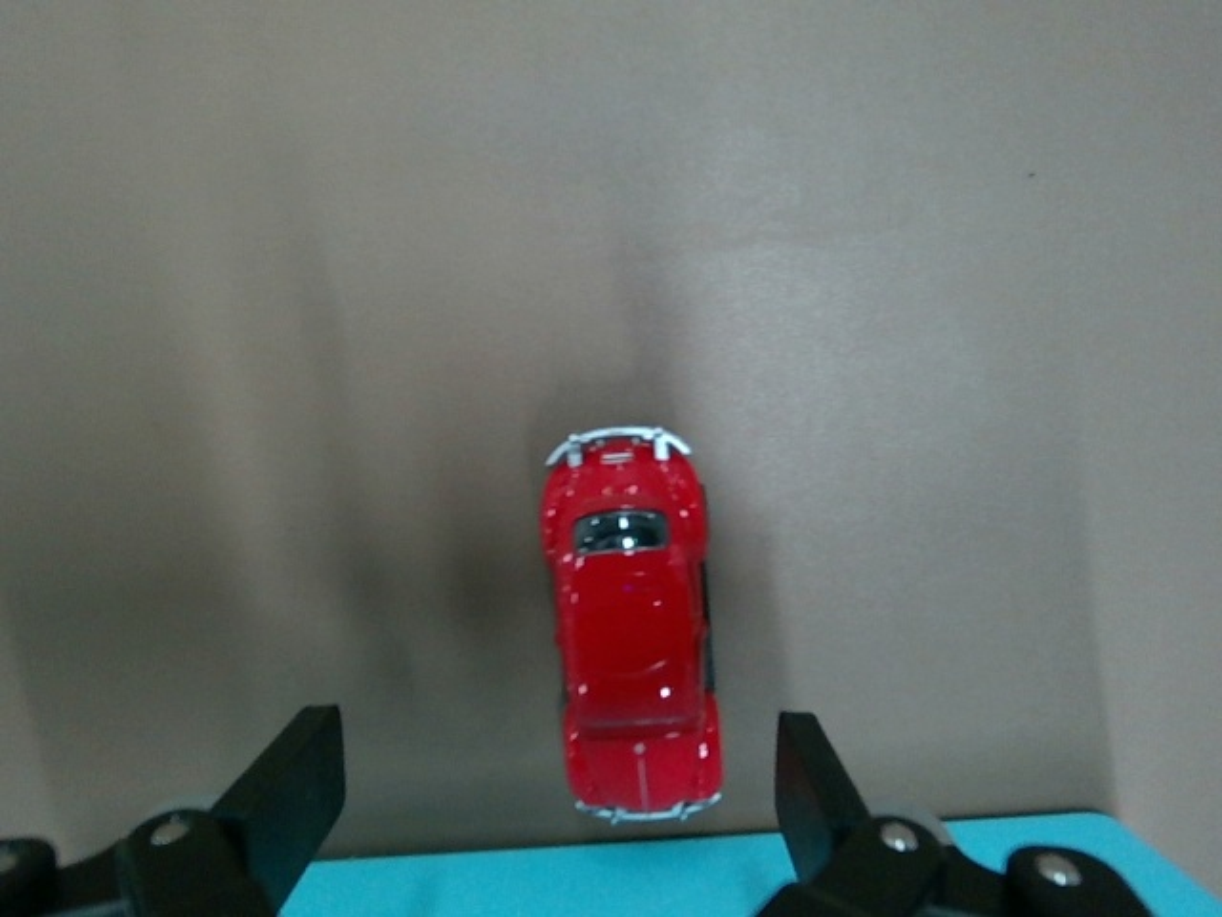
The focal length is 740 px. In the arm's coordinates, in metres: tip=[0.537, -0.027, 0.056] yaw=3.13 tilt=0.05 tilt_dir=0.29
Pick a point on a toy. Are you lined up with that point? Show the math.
Toy: pixel (632, 631)
Going straight down, the gripper lands at: (578, 676)
Gap right in the image ≈ 0.014 m
Gap up in the image ≈ 0.012 m
Image right, in the arm's axes = (cos(yaw), sin(yaw)) = (cos(3.13), sin(3.13)) = (-1.000, 0.012)
Image up, in the arm's axes = (-sin(yaw), cos(yaw)) = (-0.012, -1.000)
Move = gap right × image right + gap up × image up = 0.014 × (-1.000, 0.012) + 0.012 × (-0.012, -1.000) = (-0.014, -0.012) m
New position = tip + move = (0.537, -0.027) + (-0.014, -0.012) = (0.523, -0.039) m
Length of the move = √((-0.014)² + (-0.012)²) = 0.018 m
Lined up (within 0.02 m)? 0.018 < 0.02, so yes
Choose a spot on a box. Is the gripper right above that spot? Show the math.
Box: pixel (726, 883)
Going straight down, the gripper lands at: (578, 676)
Gap right in the image ≈ 0.040 m
Gap up in the image ≈ -0.065 m
Image right, in the arm's axes = (cos(yaw), sin(yaw)) = (cos(3.13), sin(3.13)) = (-1.000, 0.012)
Image up, in the arm's axes = (-sin(yaw), cos(yaw)) = (-0.012, -1.000)
Move = gap right × image right + gap up × image up = 0.040 × (-1.000, 0.012) + (-0.065) × (-0.012, -1.000) = (-0.039, 0.065) m
New position = tip + move = (0.537, -0.027) + (-0.039, 0.065) = (0.498, 0.038) m
Length of the move = √((-0.039)² + 0.065²) = 0.076 m
Lined up (within 0.02 m)? 0.076 ≥ 0.02, so no
